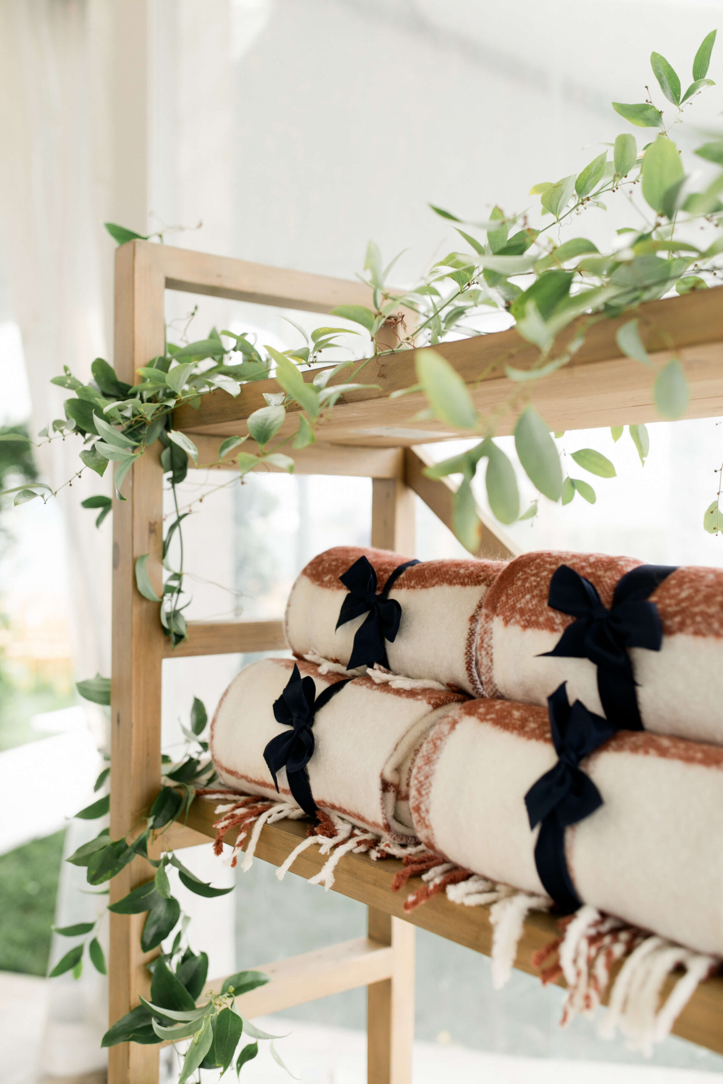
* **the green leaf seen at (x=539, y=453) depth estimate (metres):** 1.12
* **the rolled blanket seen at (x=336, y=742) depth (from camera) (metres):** 1.53
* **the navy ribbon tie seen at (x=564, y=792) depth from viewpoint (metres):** 1.19
